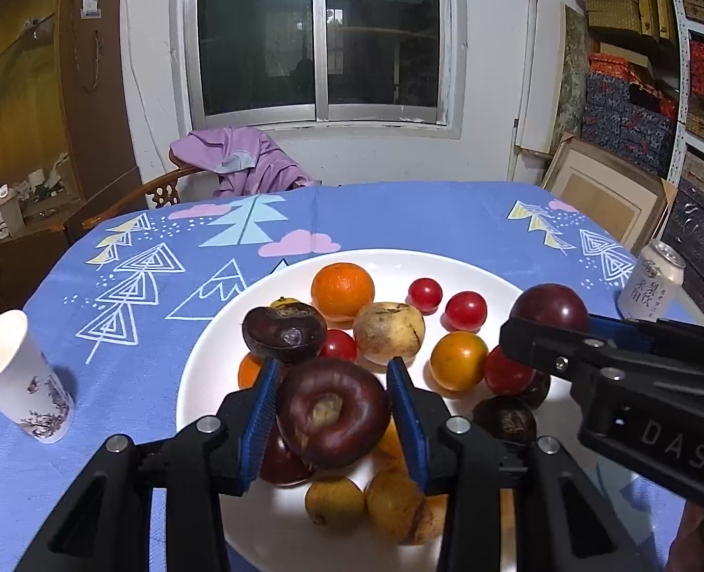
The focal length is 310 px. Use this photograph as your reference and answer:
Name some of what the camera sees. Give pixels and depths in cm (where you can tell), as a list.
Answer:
- plum (549, 307): 11.4 cm
- white paper cup (16, 376)
- purple cloth (240, 162): 86.2 cm
- white plate (460, 271): 25.8 cm
- blue patterned tablecloth (144, 279): 29.0 cm
- dark brown-purple fruit (332, 412): 10.1 cm

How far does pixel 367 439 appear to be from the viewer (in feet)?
0.32

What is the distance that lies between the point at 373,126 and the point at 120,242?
1110 mm

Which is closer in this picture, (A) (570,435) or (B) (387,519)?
(B) (387,519)

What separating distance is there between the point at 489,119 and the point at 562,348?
142.1 centimetres

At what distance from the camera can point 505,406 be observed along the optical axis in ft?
0.49

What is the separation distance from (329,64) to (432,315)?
1.26 metres

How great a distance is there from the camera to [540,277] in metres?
0.31

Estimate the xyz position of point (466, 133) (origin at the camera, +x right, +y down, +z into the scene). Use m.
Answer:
(0.509, -0.666, 1.196)

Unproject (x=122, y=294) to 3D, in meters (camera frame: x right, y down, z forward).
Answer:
(-0.243, 0.009, 0.269)

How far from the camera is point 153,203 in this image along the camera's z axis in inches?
41.96

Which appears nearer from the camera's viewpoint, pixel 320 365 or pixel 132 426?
pixel 320 365

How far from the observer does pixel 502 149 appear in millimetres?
1248

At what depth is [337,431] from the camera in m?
0.10

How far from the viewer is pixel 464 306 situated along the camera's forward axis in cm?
22.2

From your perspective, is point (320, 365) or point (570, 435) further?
point (570, 435)

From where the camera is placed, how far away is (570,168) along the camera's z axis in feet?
3.59

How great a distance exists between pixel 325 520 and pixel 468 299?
17.6cm
